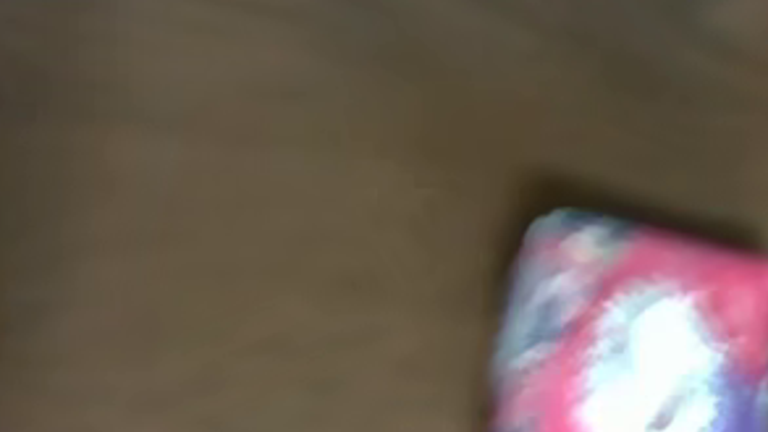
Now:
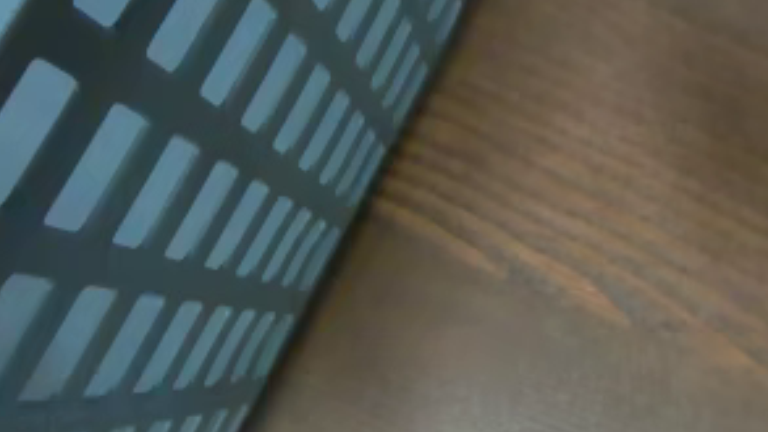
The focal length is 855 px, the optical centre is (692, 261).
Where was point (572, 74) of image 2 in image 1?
[69, 221]
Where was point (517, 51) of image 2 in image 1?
out of view
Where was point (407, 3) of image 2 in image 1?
out of view
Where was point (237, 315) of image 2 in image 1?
out of view
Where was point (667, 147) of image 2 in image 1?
[197, 264]
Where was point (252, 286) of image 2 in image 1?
out of view
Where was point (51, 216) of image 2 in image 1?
out of view
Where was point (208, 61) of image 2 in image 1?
out of view
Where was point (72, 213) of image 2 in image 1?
out of view
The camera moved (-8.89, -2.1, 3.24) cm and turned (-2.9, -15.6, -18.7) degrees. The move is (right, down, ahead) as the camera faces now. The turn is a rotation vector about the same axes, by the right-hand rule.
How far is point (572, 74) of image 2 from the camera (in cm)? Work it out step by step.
In image 1: (69, 221)
Lens distortion: too large to triangulate
Estimated depth ≈ 39.5 cm
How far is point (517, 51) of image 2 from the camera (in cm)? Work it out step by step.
In image 1: out of view, so can't triangulate
Estimated depth ≈ 39.5 cm
